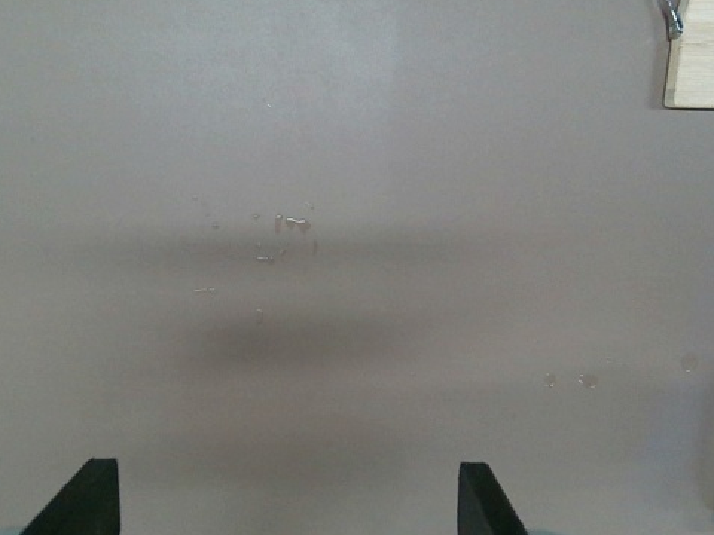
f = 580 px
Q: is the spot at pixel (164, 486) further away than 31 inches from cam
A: no
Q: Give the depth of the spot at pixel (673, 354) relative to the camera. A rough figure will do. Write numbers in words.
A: twenty-four inches
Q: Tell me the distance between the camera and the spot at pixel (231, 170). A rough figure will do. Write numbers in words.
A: twenty inches
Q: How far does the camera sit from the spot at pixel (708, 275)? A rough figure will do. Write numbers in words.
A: twenty-three inches
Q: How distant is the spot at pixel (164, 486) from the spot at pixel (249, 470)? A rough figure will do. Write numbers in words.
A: three inches
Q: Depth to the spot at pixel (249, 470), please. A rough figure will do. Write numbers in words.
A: twenty-three inches
